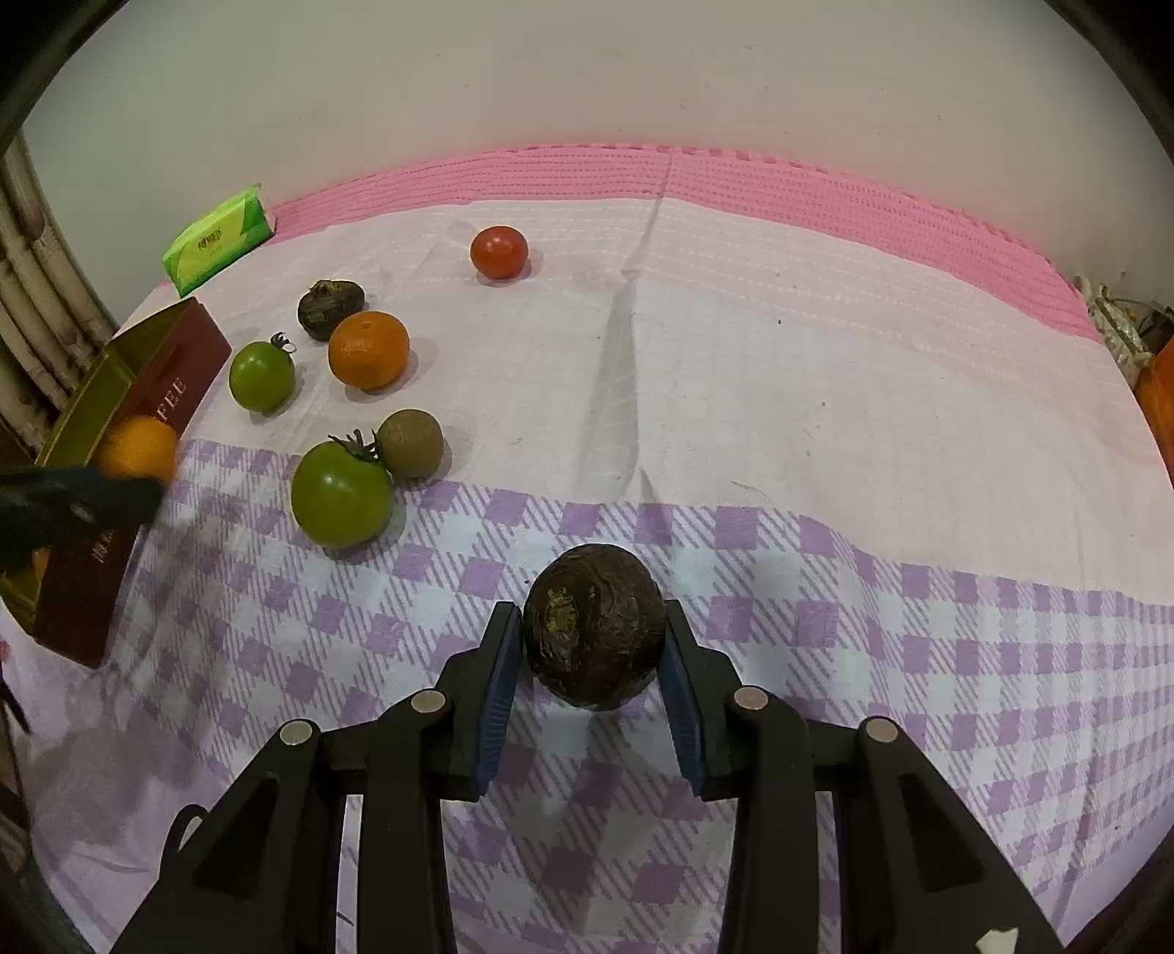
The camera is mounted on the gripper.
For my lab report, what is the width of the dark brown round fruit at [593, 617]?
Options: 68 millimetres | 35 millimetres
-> 35 millimetres
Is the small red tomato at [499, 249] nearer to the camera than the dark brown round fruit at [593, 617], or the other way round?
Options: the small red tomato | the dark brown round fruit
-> the dark brown round fruit
